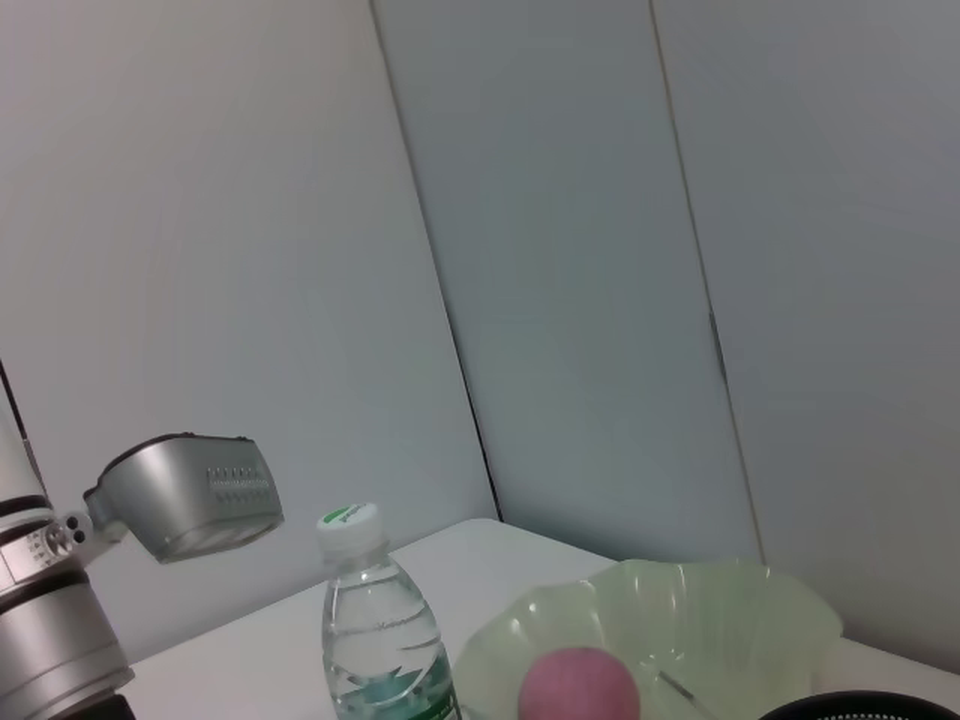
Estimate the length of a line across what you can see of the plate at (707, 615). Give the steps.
Actual span ≈ 21.0 cm
Edges: (470, 639), (836, 639)
Span in pixels = 836 - 470 = 366 px
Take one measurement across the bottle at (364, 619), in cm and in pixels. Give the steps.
Actual span ≈ 5.4 cm
Edges: (321, 629), (428, 607)
Span in pixels = sqrt((428 - 321)^2 + (629 - 607)^2) = 109 px
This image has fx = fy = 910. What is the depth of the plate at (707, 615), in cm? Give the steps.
Depth = focal length * actual span / span in pixels = 910 * 21.0 / 366 = 52.2 cm
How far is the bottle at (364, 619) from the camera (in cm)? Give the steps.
Depth = focal length * actual span / span in pixels = 910 * 5.4 / 109 = 45.1 cm
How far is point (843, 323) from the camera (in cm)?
51.4
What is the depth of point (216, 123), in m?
0.821
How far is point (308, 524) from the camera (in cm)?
87.8
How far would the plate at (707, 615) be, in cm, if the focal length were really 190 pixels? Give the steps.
Depth = focal length * actual span / span in pixels = 190 * 21.0 / 366 = 10.9 cm
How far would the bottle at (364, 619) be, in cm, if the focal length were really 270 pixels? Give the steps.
Depth = focal length * actual span / span in pixels = 270 * 5.4 / 109 = 13.4 cm
